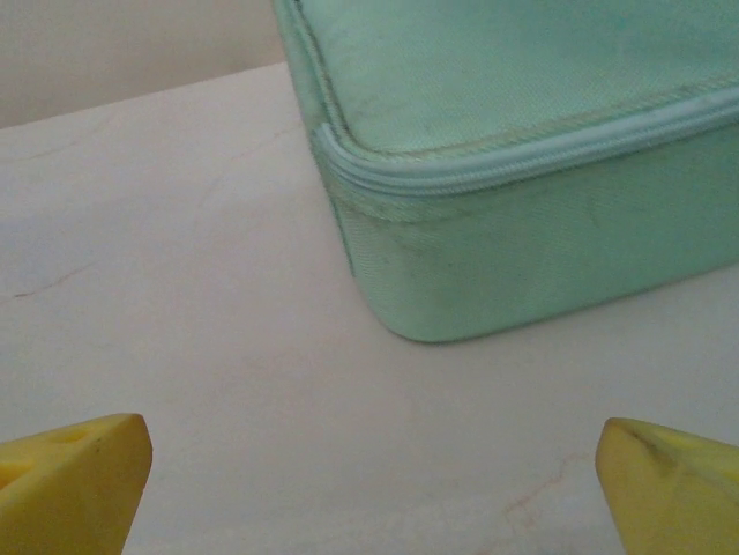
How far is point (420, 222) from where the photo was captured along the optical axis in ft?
0.46

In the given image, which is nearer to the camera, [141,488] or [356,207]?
[141,488]

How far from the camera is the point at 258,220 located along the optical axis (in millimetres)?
266

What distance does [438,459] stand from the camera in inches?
6.35

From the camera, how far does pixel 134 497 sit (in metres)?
0.09

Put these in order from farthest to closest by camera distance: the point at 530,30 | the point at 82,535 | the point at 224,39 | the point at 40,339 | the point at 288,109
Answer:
the point at 224,39, the point at 288,109, the point at 40,339, the point at 530,30, the point at 82,535

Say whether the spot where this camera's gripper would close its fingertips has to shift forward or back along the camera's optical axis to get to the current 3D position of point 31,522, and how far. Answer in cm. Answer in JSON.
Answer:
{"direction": "back", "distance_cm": 3.0}

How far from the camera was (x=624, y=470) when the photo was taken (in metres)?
0.09

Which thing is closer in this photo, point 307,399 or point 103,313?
point 307,399

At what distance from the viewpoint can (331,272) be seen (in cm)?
22.8

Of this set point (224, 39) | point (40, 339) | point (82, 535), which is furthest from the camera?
point (224, 39)

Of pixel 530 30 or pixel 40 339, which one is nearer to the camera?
pixel 530 30

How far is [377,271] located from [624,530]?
0.354 feet

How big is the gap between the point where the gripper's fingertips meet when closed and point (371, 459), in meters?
0.08

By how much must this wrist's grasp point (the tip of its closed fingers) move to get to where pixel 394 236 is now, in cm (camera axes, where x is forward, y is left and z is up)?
(5.2, -0.7, 4.7)

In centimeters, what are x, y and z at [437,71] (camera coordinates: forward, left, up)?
(15.9, -2.5, 7.2)

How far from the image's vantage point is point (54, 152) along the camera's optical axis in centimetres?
37.2

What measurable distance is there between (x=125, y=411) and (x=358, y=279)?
4.65 inches

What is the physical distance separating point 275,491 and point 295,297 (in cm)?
9.0

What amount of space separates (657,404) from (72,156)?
16.56 inches

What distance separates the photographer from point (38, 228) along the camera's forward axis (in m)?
0.30

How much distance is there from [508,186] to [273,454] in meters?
0.13

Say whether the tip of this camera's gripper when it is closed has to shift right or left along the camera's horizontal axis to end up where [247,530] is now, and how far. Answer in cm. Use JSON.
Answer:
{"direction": "left", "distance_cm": 4.3}

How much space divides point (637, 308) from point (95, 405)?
9.39 inches

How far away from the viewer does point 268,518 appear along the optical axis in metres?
0.16

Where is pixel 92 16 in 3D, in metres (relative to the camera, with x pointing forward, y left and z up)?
(0.389, 0.238, 0.226)

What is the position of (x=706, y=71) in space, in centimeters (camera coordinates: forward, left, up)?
(13.1, -9.8, 6.0)
